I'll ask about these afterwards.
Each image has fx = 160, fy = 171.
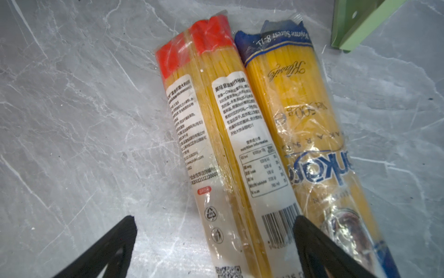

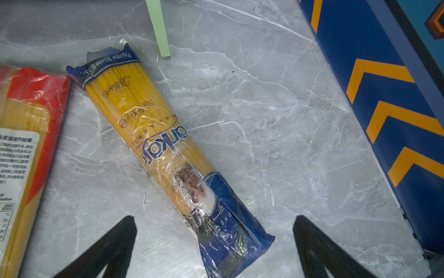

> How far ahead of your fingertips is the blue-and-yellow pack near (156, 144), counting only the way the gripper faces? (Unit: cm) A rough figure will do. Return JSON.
{"value_cm": 8}
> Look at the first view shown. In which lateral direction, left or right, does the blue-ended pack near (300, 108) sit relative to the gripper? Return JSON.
{"value": "right"}
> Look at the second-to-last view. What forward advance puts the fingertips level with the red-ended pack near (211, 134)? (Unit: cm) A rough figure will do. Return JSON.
{"value_cm": 5}
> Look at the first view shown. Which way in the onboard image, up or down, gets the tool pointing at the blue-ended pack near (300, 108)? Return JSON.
{"value": "up"}
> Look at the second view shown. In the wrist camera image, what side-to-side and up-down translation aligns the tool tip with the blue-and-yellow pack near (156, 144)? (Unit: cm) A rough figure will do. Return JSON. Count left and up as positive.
{"left_cm": 6, "up_cm": 0}
